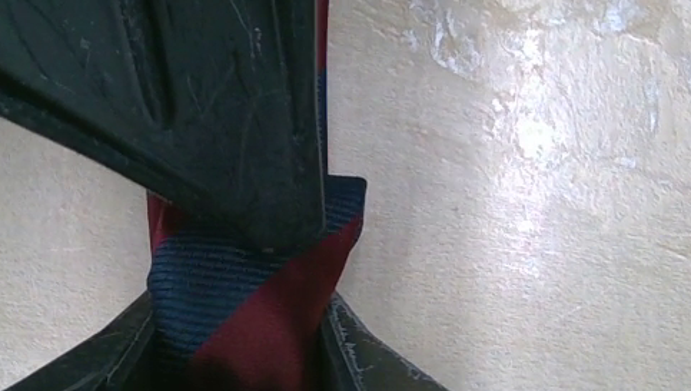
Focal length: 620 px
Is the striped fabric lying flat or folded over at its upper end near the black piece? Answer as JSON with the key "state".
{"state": "folded over"}
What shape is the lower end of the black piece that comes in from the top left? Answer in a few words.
Tapered with a rounded tip
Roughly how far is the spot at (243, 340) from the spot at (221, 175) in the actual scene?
Somewhere around 3.2 centimetres.
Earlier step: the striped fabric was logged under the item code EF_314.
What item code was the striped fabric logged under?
The striped fabric was logged under the item code EF_314.
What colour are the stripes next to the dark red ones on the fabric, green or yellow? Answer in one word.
Blue
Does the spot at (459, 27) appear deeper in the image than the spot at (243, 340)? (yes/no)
Yes.
